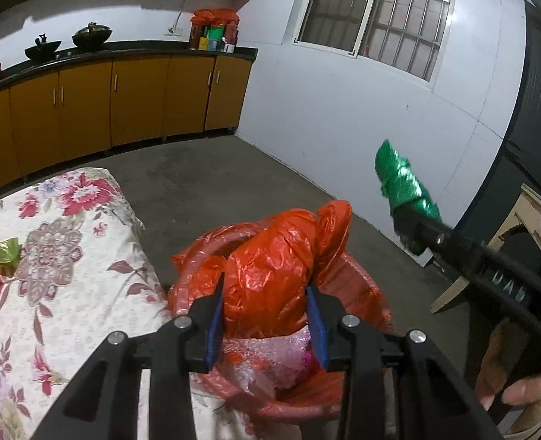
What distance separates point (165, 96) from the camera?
1351 mm

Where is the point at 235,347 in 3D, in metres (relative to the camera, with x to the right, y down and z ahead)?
(-0.054, 0.194, 0.309)

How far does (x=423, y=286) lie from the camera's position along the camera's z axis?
1055 millimetres

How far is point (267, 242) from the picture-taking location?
110 mm

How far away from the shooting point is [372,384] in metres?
0.048

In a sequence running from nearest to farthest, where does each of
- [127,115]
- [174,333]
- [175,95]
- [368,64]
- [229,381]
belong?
[174,333] → [229,381] → [368,64] → [127,115] → [175,95]

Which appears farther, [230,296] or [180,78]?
[180,78]

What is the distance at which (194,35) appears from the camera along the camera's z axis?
1.466 meters

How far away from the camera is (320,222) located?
0.121 meters

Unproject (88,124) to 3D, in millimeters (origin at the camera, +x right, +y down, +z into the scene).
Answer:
(-1185, -629, 1047)

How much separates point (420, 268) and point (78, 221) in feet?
5.082

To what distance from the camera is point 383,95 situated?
1.078 meters

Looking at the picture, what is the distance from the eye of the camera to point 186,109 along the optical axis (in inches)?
60.75

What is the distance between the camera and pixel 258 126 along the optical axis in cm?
184.1

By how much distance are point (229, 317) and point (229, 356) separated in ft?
0.837

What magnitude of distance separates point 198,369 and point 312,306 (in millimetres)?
54

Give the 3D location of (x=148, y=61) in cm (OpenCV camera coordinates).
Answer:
(-80.0, -105.3, 108.1)

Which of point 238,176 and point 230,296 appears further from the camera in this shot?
point 238,176

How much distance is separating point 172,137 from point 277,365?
1869mm

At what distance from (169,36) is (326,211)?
89.68 inches

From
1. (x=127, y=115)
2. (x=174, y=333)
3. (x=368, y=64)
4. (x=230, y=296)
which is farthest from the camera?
(x=127, y=115)

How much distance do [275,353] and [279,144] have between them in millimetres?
1641

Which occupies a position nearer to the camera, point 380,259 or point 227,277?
point 227,277
